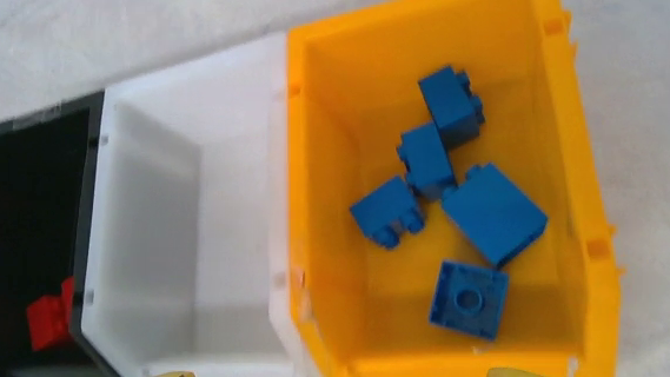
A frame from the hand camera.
Q1. Is the breadth of the blue brick at pixel 389,212 smaller than 20mm?
A1. nope

Q2. Quick one: is the blue lego at pixel 501,222 under 82mm wide?
A2. yep

Q3. need distance the orange-yellow container at pixel 496,25 to the blue lego at pixel 501,222
A3. ~92mm

